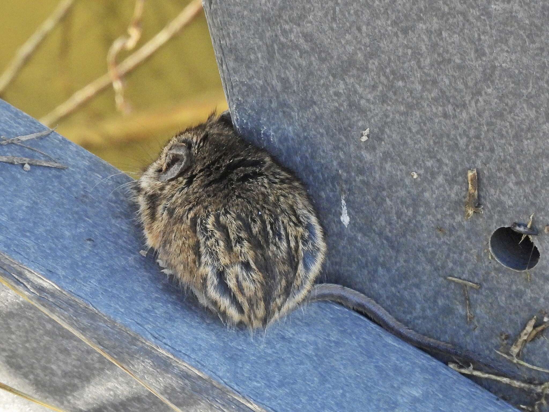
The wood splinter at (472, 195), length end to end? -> about 1.7 centimeters
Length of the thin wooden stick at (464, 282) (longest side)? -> about 1.3 centimeters
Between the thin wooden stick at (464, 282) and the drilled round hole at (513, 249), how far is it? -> about 2.1 centimeters
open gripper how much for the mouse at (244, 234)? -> about 5.4 centimeters
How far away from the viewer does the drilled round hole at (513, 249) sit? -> about 33.5 centimeters
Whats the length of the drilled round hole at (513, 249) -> about 1.9 centimeters
